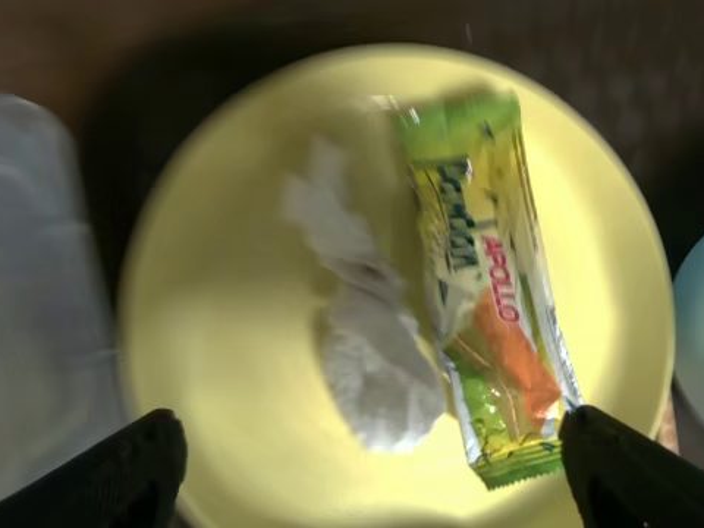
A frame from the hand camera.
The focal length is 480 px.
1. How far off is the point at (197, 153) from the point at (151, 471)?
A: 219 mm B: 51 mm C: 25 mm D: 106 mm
D
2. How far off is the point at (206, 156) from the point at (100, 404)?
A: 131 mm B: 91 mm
B
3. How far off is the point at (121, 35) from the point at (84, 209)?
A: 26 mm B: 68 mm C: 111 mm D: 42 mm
B
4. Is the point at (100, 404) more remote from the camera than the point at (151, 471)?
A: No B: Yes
B
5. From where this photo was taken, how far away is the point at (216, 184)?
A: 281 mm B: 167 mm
B
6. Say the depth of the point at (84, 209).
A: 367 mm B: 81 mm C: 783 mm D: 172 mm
D
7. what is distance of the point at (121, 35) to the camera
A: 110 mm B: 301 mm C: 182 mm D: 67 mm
C
